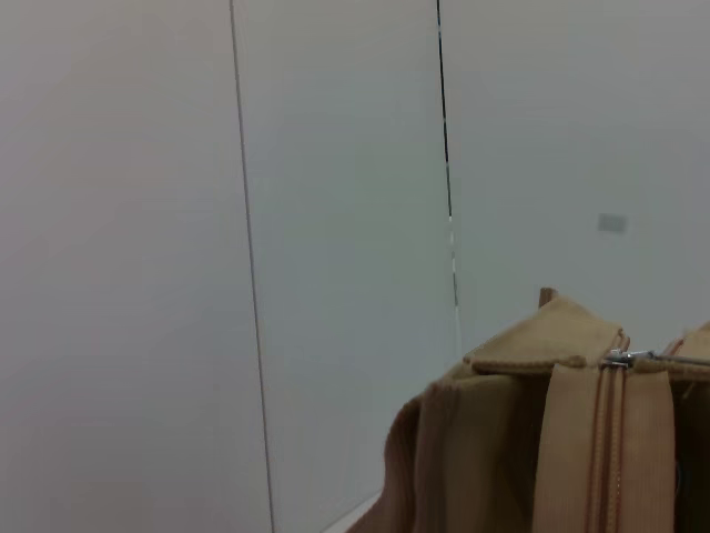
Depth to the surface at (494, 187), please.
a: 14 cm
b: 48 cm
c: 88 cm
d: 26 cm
c

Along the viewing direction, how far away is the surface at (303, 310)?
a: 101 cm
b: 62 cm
b

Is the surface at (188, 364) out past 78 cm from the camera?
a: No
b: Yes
a

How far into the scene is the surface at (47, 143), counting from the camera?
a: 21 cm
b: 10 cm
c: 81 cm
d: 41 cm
d

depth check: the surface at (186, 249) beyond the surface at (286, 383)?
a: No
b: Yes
a

